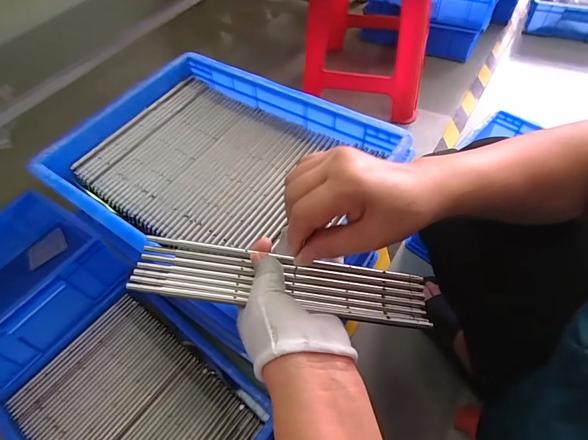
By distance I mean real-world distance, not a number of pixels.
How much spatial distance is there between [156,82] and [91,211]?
0.248 m

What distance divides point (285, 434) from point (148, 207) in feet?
1.119

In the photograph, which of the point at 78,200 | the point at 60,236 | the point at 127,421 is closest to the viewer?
the point at 78,200

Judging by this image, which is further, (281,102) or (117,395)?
(117,395)

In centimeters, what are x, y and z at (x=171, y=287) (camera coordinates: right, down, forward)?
(-10.2, 5.6, 28.8)

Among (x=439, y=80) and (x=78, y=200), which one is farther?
(x=439, y=80)

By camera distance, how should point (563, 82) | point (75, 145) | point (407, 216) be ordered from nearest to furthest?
point (407, 216)
point (75, 145)
point (563, 82)

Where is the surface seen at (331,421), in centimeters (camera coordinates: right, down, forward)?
(2.2, 12.1, 20.7)

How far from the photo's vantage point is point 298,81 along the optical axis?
1277 mm

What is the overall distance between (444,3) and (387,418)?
1.143m

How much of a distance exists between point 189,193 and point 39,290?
0.354 meters

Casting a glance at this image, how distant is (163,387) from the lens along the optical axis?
23.74 inches

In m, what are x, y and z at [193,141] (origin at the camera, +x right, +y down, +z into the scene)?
(-0.150, -0.117, 0.516)

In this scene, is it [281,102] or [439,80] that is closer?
[281,102]

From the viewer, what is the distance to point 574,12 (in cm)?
114.1

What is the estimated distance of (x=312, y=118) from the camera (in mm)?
501

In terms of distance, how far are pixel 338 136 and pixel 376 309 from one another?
0.904 ft

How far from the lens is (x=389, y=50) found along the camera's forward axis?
1.245 metres

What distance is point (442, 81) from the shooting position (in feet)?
3.901

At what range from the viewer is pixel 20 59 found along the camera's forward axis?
1.441 meters

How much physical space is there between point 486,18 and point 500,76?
102.3 cm

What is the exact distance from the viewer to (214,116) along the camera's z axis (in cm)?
53.9

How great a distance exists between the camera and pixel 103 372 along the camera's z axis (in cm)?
61.2
